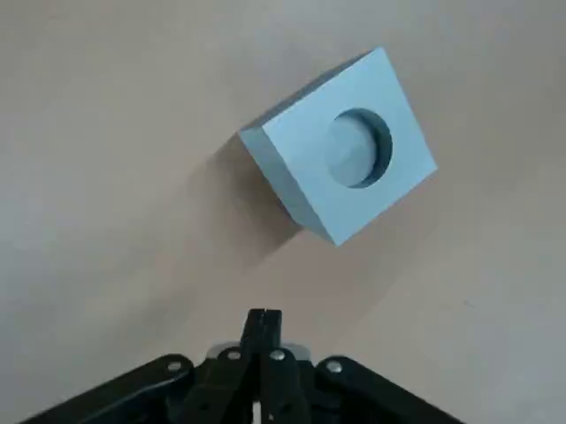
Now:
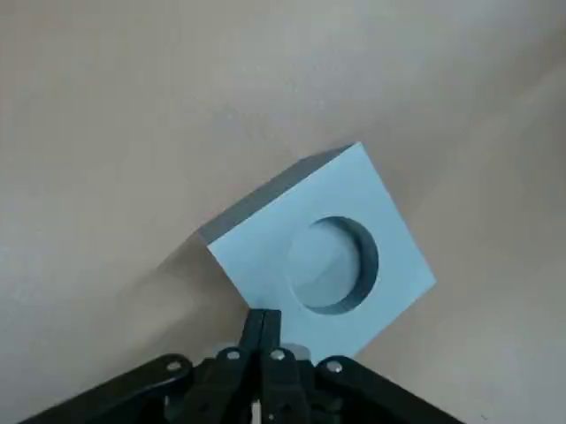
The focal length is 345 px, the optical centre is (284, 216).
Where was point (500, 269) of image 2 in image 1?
[492, 177]
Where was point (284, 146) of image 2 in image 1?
[308, 59]
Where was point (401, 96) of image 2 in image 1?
[413, 13]
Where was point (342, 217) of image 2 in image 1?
[363, 110]
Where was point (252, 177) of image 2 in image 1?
[281, 87]
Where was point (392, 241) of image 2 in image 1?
[403, 131]
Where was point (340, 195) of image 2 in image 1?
[363, 90]
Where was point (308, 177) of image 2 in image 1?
[337, 74]
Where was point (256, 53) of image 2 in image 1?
out of view
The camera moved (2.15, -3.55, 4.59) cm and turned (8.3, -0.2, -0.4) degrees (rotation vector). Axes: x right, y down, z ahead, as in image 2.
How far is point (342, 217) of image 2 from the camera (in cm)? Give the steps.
Same point in image 1: (363, 110)
Lens distortion: small
With the camera's turn undone = (363, 110) rotated by (-8.3, 0.2, 0.4) degrees = (362, 163)
Parallax in y = 163 - 217 = -54 px
Pixels from centre = 163 - 216 = -53 px
Depth = (focal length · move down - pixels from centre · move ahead) / parallax = (345 · (-3.55) - (-53) · 4.59) / (-54) = (-1224.75 - (-243.27)) / (-54) = -981.48 / (-54) = 18.2 cm
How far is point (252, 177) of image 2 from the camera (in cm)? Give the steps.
Same point in image 1: (281, 87)
Lens distortion: small
With the camera's turn undone = (281, 87) rotated by (-8.3, 0.2, 0.4) degrees = (283, 141)
Parallax in y = 141 - 177 = -36 px
Pixels from centre = 141 - 216 = -75 px
Depth = (focal length · move down - pixels from centre · move ahead) / parallax = (345 · (-3.55) - (-75) · 4.59) / (-36) = (-1224.75 - (-344.25)) / (-36) = -880.5 / (-36) = 24.5 cm
